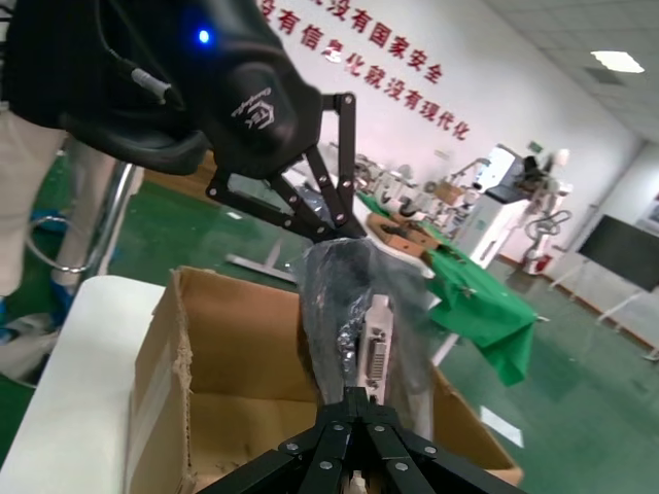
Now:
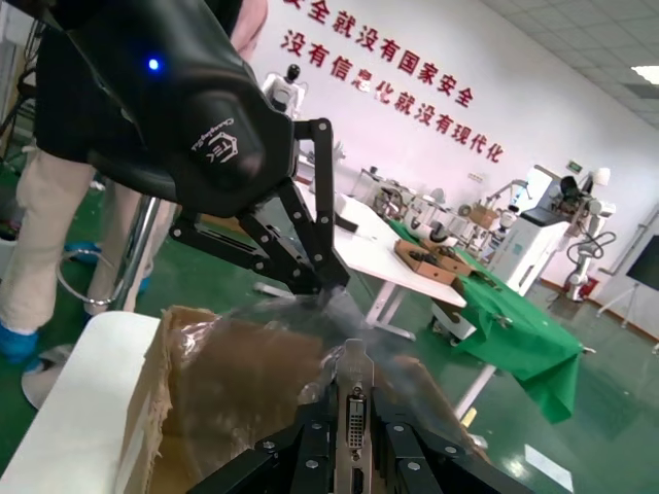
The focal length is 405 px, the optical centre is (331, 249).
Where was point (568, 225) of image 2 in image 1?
[528, 203]
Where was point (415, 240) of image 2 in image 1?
[385, 214]
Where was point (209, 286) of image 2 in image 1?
[179, 257]
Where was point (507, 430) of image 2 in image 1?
[465, 394]
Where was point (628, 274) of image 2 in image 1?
[579, 251]
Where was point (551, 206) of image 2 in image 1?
[513, 184]
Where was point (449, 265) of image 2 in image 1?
[417, 238]
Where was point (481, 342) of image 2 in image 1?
[446, 311]
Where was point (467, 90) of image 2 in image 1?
[437, 66]
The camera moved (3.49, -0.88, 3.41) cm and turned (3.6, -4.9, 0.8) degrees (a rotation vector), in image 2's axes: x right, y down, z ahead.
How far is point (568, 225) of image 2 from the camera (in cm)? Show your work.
In image 1: (528, 203)
Lens distortion: small
Corrected for the turn = (528, 203) rotated by (-3.6, 4.9, -0.8) degrees = (571, 224)
Parallax in x = 571 - 568 = 3 px, too small to triangulate
Depth by eye ~ 289.6 cm
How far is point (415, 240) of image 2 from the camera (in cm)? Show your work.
In image 1: (385, 214)
Lens distortion: small
Corrected for the turn = (385, 214) rotated by (-3.6, 4.9, -0.8) degrees = (420, 238)
Parallax in x = 420 - 415 = 5 px, too small to triangulate
Depth by eye ~ 219.9 cm
